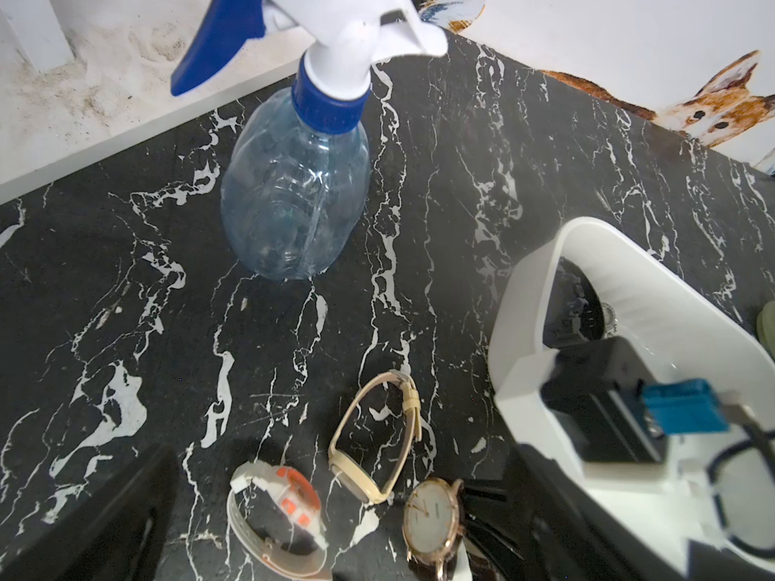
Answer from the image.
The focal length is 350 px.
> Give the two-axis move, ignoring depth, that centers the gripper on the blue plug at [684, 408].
Right by 10.3 centimeters; up by 0.5 centimeters.
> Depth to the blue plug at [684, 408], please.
10.4 centimeters.
